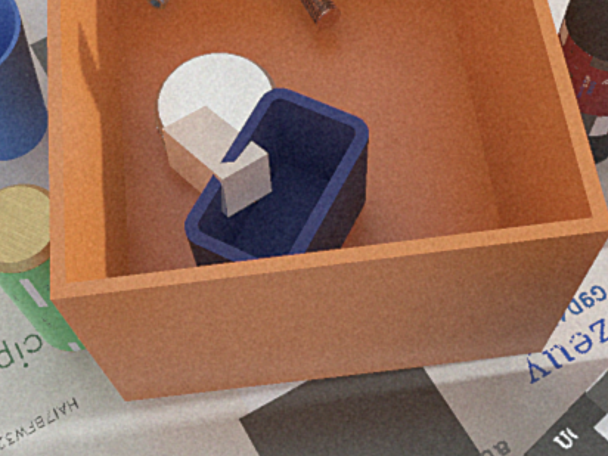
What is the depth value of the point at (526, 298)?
51.0 cm
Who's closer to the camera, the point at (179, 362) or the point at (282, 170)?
The point at (179, 362)
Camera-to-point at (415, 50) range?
69.7 cm
